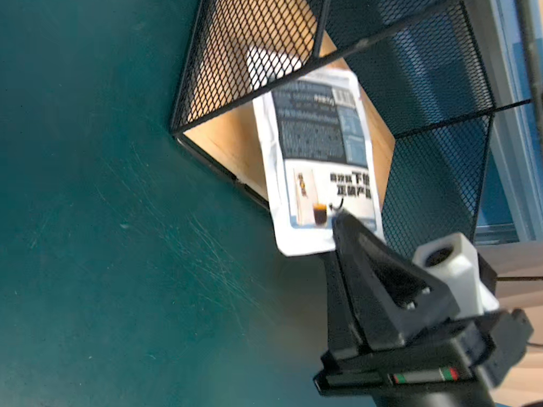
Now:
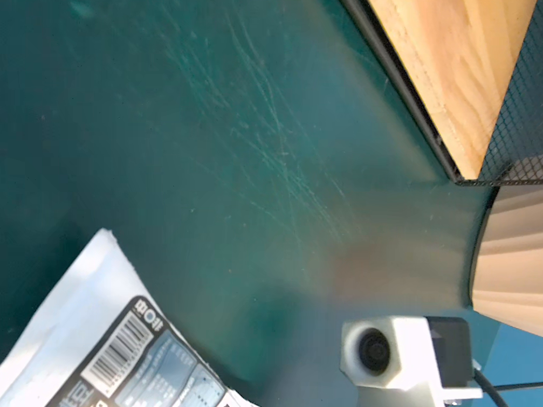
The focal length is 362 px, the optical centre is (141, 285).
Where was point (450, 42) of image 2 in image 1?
hidden
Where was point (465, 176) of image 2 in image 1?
hidden
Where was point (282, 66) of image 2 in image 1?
[220, 232]
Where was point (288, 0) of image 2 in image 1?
[220, 205]
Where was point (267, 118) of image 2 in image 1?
[214, 257]
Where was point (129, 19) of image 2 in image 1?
[147, 226]
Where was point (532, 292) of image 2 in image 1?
hidden
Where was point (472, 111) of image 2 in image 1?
hidden
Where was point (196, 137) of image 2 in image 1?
[177, 269]
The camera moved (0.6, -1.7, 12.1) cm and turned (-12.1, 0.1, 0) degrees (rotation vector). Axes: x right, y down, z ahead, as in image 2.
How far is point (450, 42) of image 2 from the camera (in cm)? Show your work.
In image 1: hidden, so can't triangulate
Depth ≈ 17.5 cm
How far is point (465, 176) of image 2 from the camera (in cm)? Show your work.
In image 1: hidden, so can't triangulate
Depth ≈ 24.3 cm
